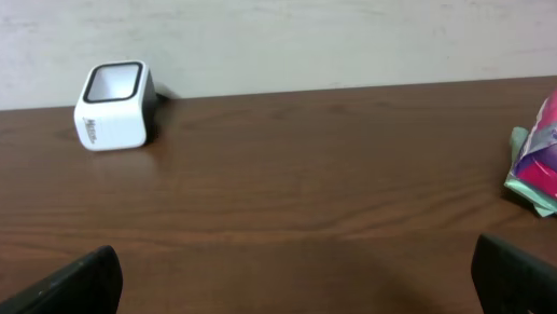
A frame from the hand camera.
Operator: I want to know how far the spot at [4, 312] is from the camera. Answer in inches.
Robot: around 2.5 in
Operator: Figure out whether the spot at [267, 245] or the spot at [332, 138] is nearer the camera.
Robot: the spot at [267, 245]
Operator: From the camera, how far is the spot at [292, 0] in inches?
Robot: around 20.2 in
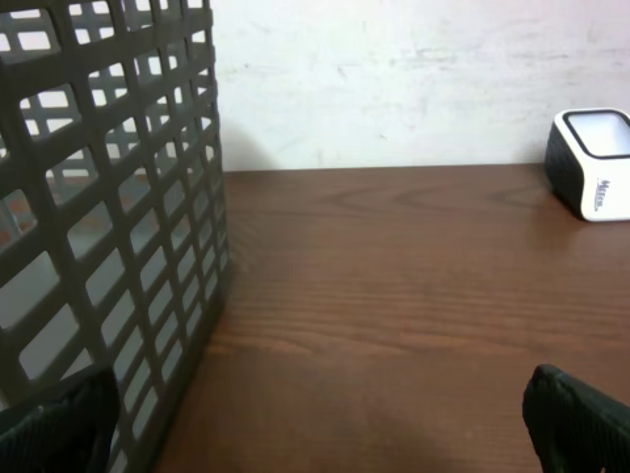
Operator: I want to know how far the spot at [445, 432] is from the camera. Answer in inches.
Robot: around 10.3 in
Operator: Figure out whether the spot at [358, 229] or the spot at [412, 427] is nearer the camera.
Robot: the spot at [412, 427]
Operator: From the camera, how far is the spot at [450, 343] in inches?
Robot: around 12.7 in
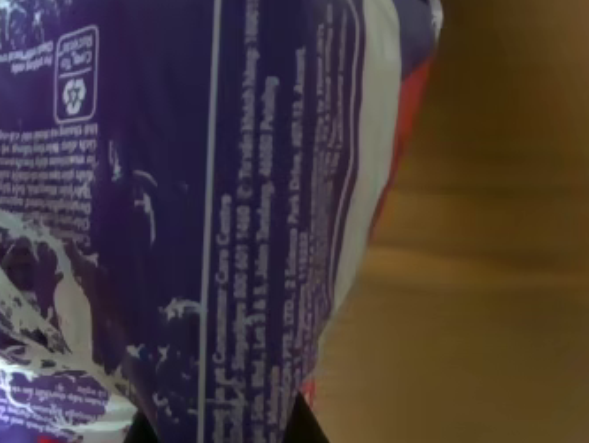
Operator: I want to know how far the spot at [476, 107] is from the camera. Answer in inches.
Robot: around 11.1 in
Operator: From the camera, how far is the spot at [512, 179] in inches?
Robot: around 11.5 in
